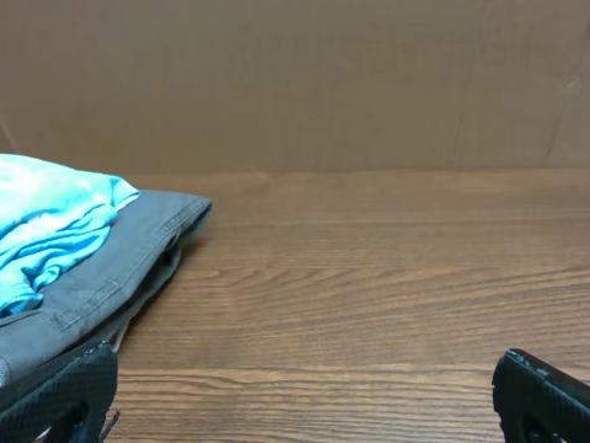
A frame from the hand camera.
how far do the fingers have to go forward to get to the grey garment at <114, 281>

It's 17.8 centimetres.

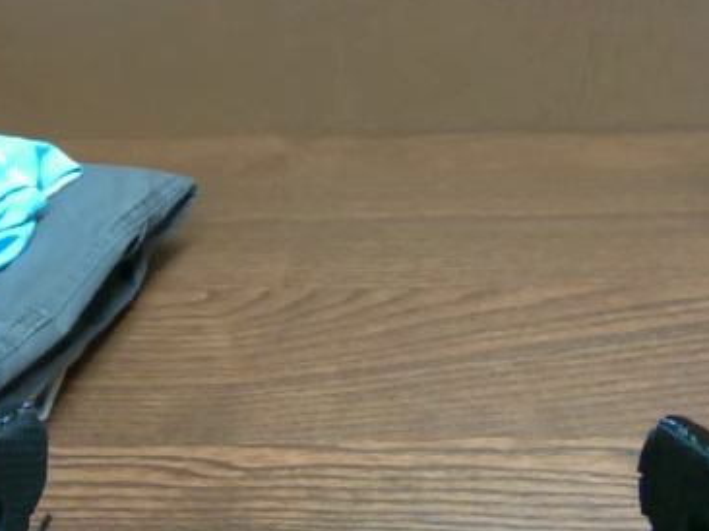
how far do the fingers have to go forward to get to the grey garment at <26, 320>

It's 16.7 centimetres.

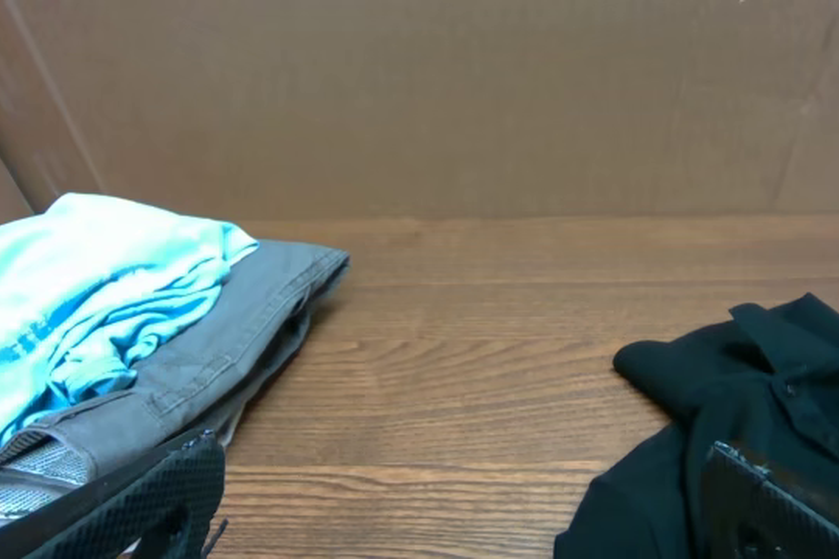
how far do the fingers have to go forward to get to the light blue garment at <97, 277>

It's 20.5 centimetres.

